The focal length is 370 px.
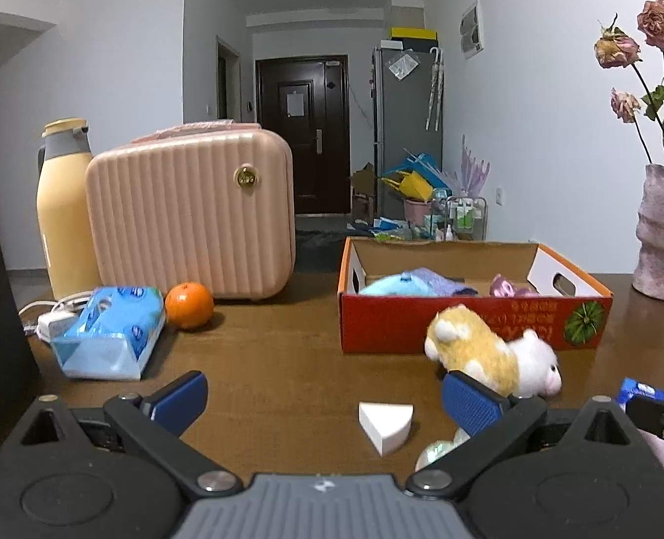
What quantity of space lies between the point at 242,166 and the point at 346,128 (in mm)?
4367

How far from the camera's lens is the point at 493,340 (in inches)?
11.33

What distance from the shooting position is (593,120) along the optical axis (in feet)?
3.00

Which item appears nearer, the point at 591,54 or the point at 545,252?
the point at 545,252

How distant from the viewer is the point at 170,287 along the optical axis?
1.612 feet

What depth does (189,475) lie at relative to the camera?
2.31 inches

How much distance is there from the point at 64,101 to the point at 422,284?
3326 millimetres

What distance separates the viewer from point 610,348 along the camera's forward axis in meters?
0.36

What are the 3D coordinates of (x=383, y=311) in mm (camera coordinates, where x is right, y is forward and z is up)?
(51, 362, -42)

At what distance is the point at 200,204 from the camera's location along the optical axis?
1.485 ft

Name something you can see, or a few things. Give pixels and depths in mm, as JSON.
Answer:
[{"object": "pink ribbed case", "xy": [190, 215], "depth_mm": 457}, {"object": "red cardboard box", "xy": [401, 323], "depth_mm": 365}, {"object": "white sponge wedge", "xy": [385, 425], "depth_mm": 253}, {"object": "blue tissue pack", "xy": [111, 330], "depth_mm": 319}, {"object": "orange", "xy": [188, 305], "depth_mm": 423}, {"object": "yellow flask", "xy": [63, 210], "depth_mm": 465}]

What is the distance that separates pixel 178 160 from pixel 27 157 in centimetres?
334.2

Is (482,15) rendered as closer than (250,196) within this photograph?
No

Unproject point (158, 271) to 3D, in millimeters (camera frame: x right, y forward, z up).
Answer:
(-244, 482, -2)

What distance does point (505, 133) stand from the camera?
1.64 metres

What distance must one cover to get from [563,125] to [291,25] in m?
4.03

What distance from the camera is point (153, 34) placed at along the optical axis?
2.13m

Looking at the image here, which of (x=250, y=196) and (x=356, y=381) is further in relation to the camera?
(x=250, y=196)
